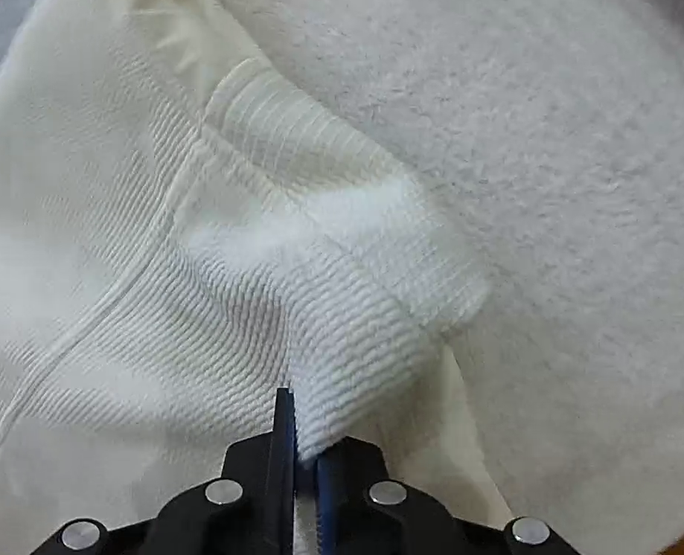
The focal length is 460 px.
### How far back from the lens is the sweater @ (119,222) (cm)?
Somewhere near 14.6 centimetres.

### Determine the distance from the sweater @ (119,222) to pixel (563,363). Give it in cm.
They're about 16.5 centimetres apart.

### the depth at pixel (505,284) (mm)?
Roughly 154 millimetres.

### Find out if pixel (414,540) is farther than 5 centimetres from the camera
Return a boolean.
True

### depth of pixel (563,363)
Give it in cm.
Somewhere near 14.9 centimetres.

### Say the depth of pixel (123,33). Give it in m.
Roughly 0.139 metres.

